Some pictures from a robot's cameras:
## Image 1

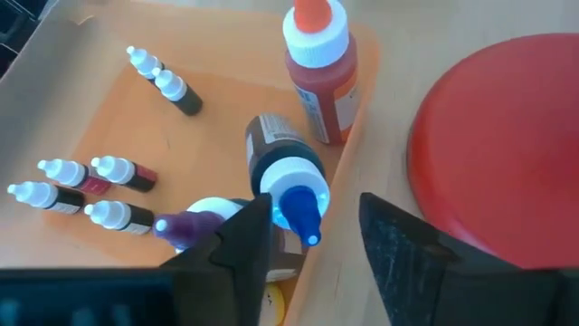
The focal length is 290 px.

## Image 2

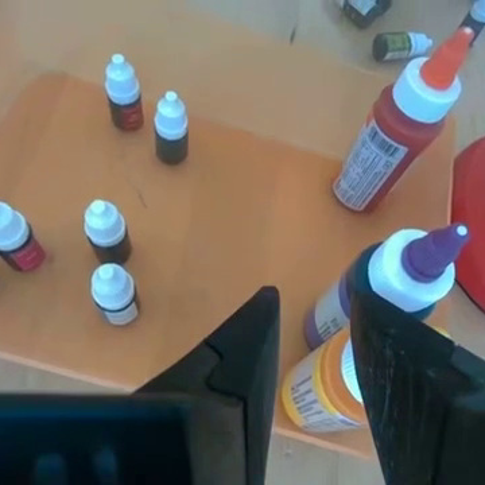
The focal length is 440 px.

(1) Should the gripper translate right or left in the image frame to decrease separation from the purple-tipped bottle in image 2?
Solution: Right
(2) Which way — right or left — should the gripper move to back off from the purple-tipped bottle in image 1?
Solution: Right
